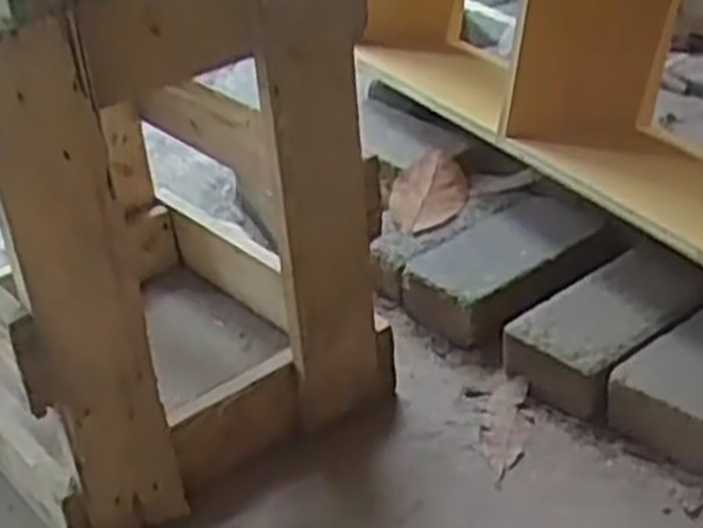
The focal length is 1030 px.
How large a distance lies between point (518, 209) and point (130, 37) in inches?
21.20

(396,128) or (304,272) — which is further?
(396,128)

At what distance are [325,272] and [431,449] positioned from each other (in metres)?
0.182

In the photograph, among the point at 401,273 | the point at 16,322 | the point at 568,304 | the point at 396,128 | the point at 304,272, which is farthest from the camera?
the point at 396,128

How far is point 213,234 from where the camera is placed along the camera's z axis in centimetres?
107.1

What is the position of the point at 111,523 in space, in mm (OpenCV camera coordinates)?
(-183, 197, 777)

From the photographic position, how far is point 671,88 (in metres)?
1.321

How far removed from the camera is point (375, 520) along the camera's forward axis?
833 mm

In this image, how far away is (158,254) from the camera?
116.3 centimetres

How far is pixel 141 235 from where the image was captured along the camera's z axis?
114.6 cm

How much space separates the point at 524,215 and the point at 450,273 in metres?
0.154

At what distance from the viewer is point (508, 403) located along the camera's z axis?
91.3 centimetres

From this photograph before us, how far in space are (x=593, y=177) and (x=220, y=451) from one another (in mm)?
418

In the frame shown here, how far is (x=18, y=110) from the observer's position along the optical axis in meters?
0.614

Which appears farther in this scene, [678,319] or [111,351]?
[678,319]

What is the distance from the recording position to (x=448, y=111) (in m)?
1.136

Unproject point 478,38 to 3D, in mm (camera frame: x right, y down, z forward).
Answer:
(177, -315, 1446)

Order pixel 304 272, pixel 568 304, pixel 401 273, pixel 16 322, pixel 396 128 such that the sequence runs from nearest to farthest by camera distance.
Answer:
pixel 16 322, pixel 304 272, pixel 568 304, pixel 401 273, pixel 396 128

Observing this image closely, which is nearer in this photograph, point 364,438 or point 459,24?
point 364,438

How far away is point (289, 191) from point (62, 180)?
0.202 meters

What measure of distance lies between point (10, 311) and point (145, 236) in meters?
0.476

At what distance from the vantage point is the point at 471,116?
1098 millimetres

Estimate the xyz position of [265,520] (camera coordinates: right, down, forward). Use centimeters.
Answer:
(-6.9, 20.5, 81.8)
